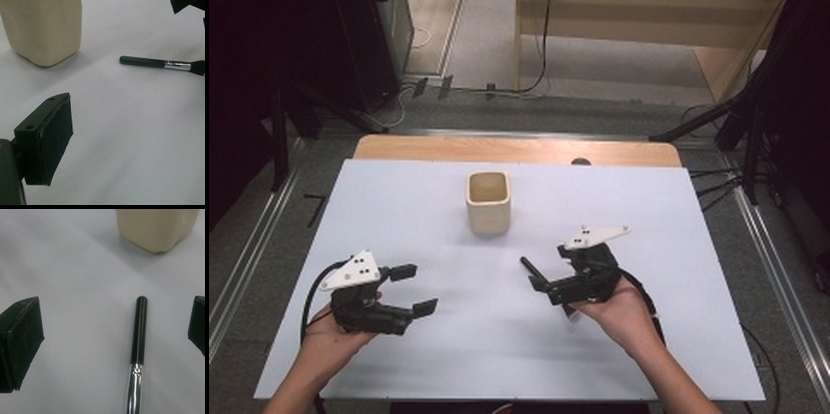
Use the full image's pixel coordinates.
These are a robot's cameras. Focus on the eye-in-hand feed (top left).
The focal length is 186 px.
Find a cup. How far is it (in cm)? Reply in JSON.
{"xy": [43, 29], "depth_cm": 20.9}
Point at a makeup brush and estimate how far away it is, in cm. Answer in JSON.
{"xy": [162, 64], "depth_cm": 29.9}
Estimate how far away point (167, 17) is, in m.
0.450
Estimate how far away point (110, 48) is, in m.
0.319
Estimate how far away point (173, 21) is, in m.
0.438
